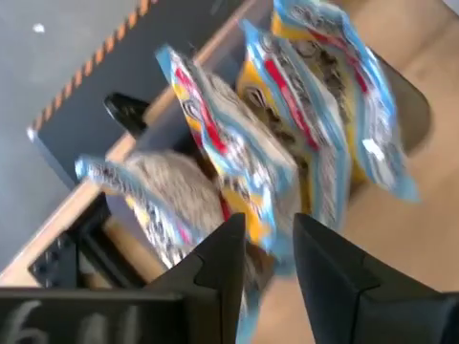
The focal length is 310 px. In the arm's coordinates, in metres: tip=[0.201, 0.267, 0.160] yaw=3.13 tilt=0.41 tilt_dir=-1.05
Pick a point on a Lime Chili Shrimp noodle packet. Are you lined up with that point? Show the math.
Lime Chili Shrimp noodle packet: at (254, 163)
Spot straight below the gripper: (282, 216)
Offset right in the picture ≈ -0.012 m
Offset up in the picture ≈ 0.024 m
Picture right, in the arm's axes = (cos(yaw), sin(yaw)) = (cos(3.13), sin(3.13)) = (-1.000, 0.012)
Picture up, in the arm's axes = (-sin(yaw), cos(yaw)) = (-0.012, -1.000)
Move = offset right * picture right + offset up * picture up = -0.012 * (-1.000, 0.012) + 0.024 * (-0.012, -1.000) = (0.012, -0.024) m
Target = tip + move = (0.201, 0.267) + (0.012, -0.024) = (0.213, 0.243) m
Distance to move = sqrt(0.012^2 + (-0.024)^2) = 0.027 m
Lined up (within 0.02 m)? 0.027 >= 0.02, so no
